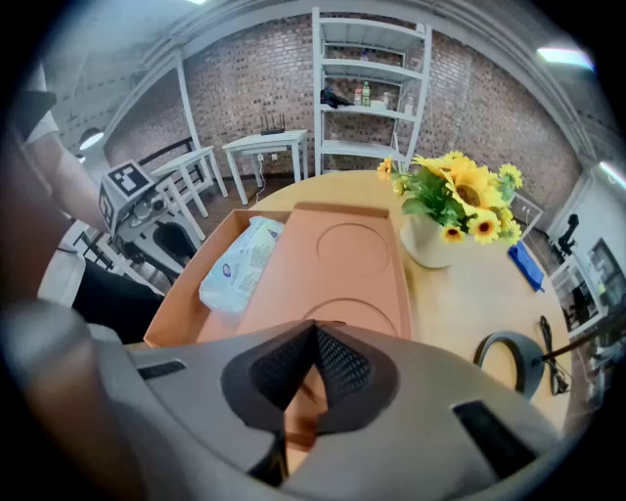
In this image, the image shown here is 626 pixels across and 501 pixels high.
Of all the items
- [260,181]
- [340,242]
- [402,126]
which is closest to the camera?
[340,242]

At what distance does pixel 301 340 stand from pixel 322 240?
0.337ft

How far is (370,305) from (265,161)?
259.7 cm

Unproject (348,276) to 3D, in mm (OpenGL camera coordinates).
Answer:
(31, -25, -129)

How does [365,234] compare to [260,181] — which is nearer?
[365,234]

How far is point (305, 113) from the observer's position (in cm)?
156.9

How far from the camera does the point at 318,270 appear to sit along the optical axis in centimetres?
13.5

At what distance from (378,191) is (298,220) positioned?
30.9 cm

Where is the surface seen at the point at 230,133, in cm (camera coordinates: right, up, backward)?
(-134.4, 186.2, -183.5)

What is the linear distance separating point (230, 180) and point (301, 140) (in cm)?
172.4

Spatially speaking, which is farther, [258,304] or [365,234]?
[365,234]

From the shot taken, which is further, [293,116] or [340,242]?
[293,116]

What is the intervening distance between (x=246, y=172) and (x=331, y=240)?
108.69 inches

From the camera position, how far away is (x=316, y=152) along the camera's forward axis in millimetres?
1399

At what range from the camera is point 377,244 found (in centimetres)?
15.3

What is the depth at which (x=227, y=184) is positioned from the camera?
2.286 m

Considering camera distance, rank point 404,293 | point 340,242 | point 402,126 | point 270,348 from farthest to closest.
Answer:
point 402,126
point 340,242
point 404,293
point 270,348

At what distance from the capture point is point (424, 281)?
195 millimetres

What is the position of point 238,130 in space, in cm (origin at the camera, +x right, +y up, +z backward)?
(-118.3, 185.3, -179.7)

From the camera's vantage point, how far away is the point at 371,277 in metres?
0.126

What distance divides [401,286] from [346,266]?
0.170ft

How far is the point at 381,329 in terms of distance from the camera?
9.6 centimetres

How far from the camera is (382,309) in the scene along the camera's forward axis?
4.14 inches
